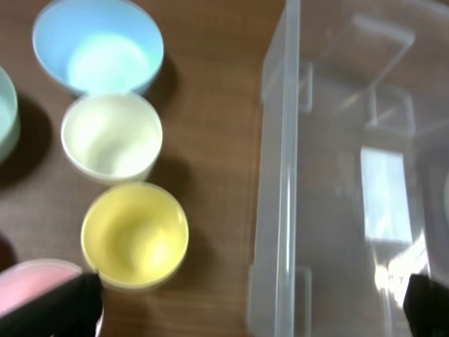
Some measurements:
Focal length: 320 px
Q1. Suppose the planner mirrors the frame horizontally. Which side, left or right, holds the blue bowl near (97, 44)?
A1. right

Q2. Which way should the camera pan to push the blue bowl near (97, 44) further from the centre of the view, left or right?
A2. right

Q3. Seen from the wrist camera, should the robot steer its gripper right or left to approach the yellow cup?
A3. left

